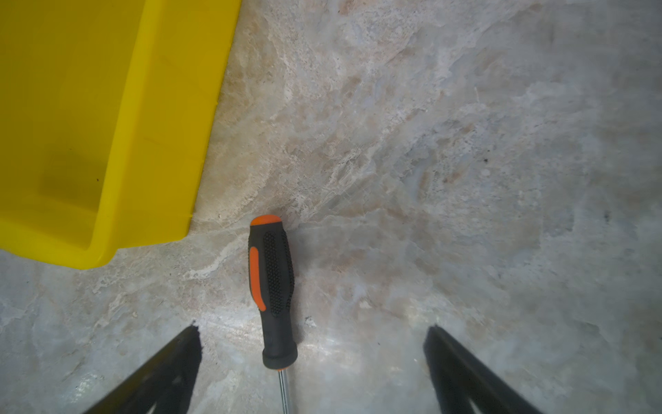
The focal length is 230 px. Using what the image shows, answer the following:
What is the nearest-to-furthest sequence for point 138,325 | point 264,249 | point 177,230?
point 264,249 → point 177,230 → point 138,325

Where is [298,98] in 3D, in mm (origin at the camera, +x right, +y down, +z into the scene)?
(-13, -80, 186)

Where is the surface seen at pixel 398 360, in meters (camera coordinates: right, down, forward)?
(0.059, 0.102, 0.164)

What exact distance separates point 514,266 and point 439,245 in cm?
4.8

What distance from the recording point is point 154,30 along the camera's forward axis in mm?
120

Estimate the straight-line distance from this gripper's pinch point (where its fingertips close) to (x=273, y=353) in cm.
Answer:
8.1

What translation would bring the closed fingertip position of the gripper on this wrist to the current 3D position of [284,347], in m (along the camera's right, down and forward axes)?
(-0.020, 0.039, 0.064)

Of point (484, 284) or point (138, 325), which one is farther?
point (138, 325)

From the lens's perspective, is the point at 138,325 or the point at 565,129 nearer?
the point at 565,129

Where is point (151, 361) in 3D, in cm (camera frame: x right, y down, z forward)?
(-5.2, 4.6, 7.4)

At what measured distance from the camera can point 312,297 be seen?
0.176 meters

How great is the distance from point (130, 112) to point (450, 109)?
0.199 m

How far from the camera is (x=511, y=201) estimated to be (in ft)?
0.517

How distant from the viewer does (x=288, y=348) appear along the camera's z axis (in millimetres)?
159

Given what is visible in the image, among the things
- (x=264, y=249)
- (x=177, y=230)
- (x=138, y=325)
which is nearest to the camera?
(x=264, y=249)

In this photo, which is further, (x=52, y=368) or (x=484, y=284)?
(x=52, y=368)

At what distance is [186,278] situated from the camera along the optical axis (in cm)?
19.3

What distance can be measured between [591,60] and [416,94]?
111 mm

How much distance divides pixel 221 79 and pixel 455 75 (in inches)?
7.09

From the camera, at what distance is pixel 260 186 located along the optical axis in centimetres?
18.7

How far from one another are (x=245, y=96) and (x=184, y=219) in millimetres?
105

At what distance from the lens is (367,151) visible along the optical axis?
175mm

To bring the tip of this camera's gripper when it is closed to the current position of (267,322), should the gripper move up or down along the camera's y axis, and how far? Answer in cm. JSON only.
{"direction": "down", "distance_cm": 2.3}

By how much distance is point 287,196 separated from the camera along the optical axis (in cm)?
18.3

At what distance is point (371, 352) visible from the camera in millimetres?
167

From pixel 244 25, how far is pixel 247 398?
11.16 inches

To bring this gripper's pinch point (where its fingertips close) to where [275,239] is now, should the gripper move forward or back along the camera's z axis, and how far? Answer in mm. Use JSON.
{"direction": "forward", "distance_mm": 62}
